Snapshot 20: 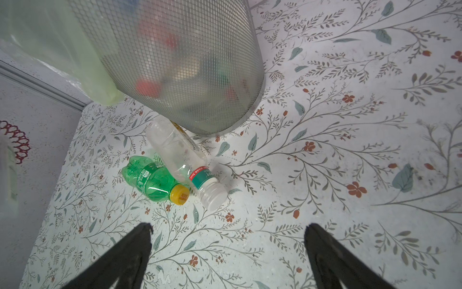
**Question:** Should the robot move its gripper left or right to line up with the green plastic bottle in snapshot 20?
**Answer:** left

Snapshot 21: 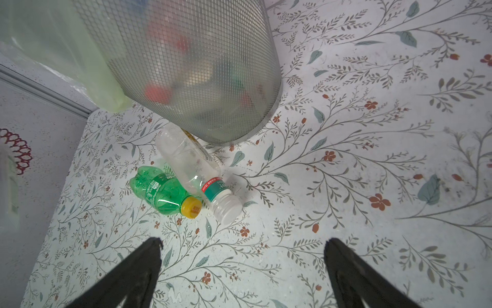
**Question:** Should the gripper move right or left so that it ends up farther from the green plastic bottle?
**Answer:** right

